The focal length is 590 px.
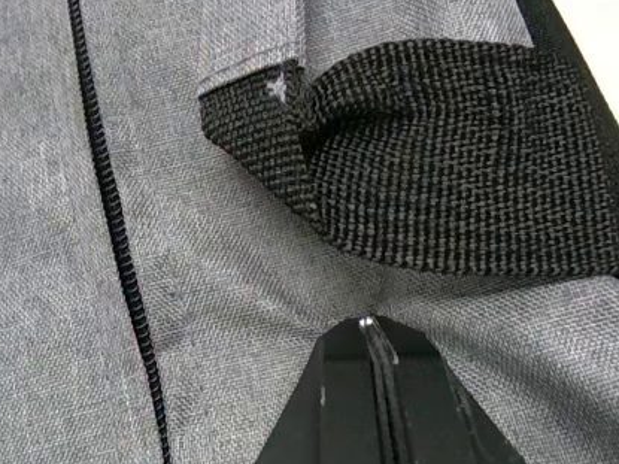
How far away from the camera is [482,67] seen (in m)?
0.102

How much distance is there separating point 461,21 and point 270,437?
8.3 centimetres

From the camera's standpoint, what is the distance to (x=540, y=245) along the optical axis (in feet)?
0.298

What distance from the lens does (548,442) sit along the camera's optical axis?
0.085 meters

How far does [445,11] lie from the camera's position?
0.112 metres

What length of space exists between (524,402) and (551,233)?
0.026 meters

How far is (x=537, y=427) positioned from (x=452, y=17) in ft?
0.242

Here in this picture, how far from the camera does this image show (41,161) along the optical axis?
0.117m

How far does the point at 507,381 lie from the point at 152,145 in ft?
0.252

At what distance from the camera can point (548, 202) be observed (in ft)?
0.307

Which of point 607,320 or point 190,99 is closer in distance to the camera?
point 607,320

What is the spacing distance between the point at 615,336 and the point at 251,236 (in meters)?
0.061

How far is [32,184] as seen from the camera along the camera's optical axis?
115mm

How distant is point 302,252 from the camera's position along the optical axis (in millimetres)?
103

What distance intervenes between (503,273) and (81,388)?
7.2 cm

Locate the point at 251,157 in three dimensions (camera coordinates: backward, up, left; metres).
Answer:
(-0.099, 0.012, 0.010)

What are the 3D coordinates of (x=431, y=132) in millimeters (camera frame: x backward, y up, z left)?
(-98, 16, -20)

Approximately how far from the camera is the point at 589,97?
0.340 ft

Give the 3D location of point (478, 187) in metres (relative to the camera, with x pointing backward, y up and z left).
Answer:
(-0.095, 0.007, -0.027)
